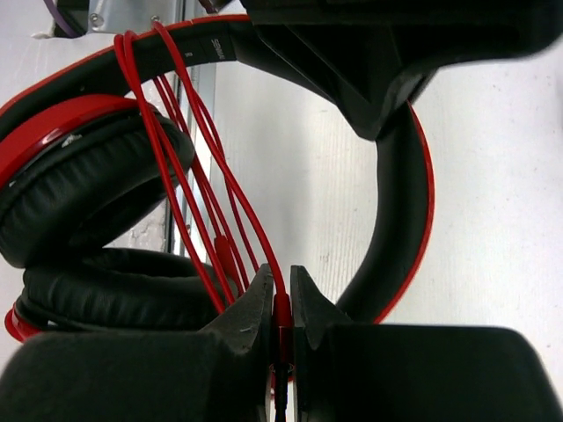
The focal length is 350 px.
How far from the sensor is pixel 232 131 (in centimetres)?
34.5

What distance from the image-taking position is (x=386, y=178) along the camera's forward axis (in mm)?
151

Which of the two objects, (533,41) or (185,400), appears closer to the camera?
(185,400)

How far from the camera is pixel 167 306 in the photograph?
0.469 feet

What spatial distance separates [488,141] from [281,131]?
210 mm

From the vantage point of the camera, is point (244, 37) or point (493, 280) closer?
point (244, 37)

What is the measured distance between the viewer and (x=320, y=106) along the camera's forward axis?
0.348 meters

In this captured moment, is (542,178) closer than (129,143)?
No

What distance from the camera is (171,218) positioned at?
13.12 inches

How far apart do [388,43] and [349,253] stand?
249mm

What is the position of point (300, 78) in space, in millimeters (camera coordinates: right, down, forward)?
(7, -62, 158)

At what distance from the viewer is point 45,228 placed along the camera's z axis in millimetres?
129

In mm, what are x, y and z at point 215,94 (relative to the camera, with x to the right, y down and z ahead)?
(-71, -120, 348)

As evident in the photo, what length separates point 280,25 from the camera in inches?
4.89

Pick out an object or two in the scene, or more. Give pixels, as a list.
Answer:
- thin red cable (181,176)

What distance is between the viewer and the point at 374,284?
14.6 cm

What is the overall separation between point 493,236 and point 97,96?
0.351 meters

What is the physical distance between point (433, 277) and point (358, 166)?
0.129 metres
